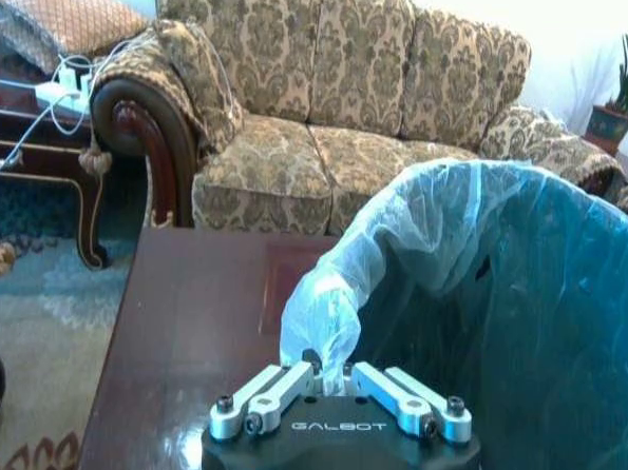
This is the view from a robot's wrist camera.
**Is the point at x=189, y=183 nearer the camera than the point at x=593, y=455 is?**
No.

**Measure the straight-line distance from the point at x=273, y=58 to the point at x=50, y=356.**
Approximately 1.288 m.

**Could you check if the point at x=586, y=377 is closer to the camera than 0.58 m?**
Yes.

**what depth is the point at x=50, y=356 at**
Approximately 1.104 m.

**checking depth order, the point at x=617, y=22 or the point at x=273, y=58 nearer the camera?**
The point at x=273, y=58.

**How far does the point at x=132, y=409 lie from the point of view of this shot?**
Approximately 0.513 m.

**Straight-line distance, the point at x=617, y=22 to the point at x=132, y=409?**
Approximately 3.245 m.

